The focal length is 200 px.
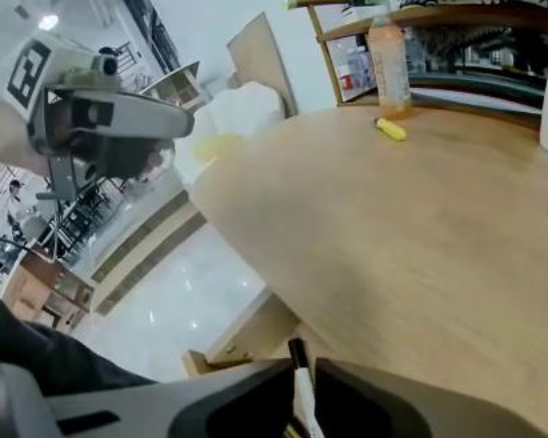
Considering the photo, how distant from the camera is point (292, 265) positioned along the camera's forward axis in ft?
0.620

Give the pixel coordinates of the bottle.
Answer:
(390, 64)

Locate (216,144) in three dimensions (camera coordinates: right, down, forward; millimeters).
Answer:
(-403, -527, 1432)

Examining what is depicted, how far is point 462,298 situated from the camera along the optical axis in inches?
3.78

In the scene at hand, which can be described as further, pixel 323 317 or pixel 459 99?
pixel 459 99

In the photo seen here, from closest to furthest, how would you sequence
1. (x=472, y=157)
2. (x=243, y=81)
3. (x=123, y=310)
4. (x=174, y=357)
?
(x=472, y=157) < (x=174, y=357) < (x=123, y=310) < (x=243, y=81)

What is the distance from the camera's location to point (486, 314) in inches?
3.13

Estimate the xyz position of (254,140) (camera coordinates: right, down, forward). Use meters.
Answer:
(-0.065, -0.246, 0.641)

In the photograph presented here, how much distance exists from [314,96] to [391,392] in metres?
1.307

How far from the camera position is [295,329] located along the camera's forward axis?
24.7 centimetres

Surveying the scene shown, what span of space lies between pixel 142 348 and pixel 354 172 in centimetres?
128.0

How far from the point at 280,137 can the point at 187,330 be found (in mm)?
902

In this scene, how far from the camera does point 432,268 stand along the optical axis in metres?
0.124

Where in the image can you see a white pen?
[306,401]

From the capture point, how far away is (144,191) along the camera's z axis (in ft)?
6.659

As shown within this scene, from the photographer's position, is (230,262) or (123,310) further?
(123,310)

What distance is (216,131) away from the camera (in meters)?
1.576

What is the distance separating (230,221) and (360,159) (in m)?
0.217

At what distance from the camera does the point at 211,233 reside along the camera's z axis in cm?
131.5
